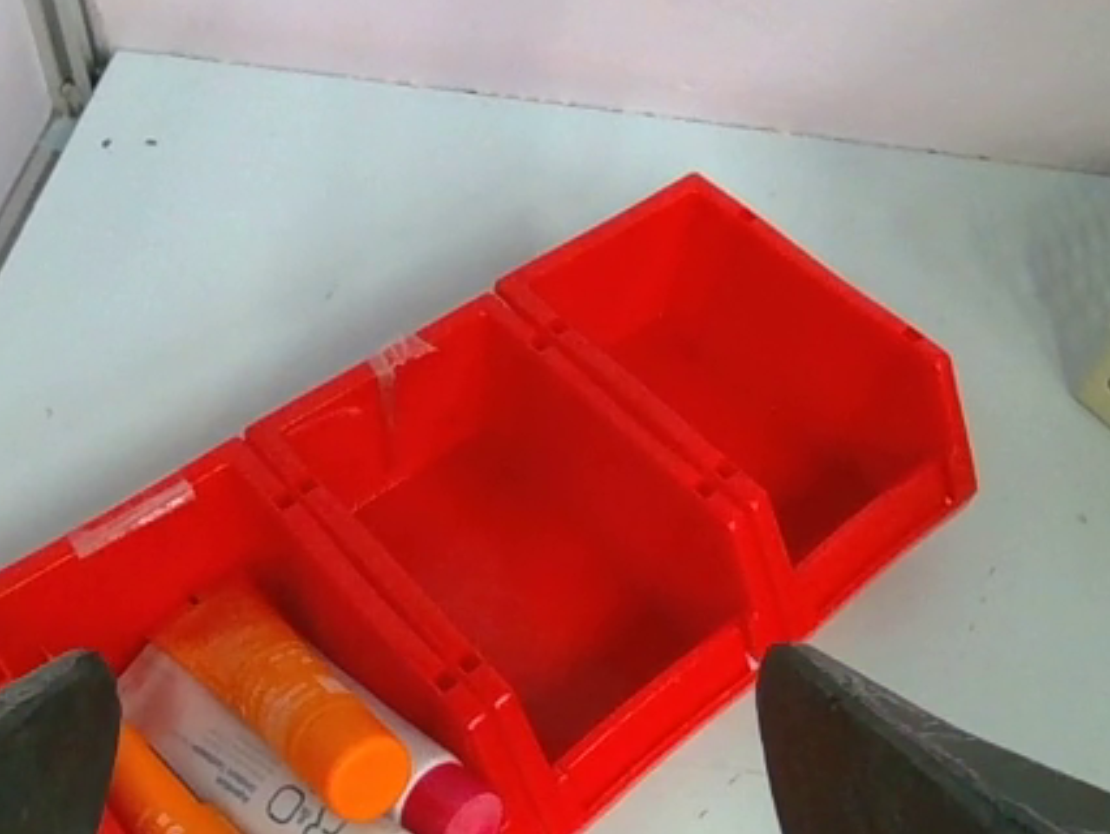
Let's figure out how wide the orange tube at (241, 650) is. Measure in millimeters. Roughly 30 mm.
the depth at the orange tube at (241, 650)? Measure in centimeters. Maybe 38 cm.
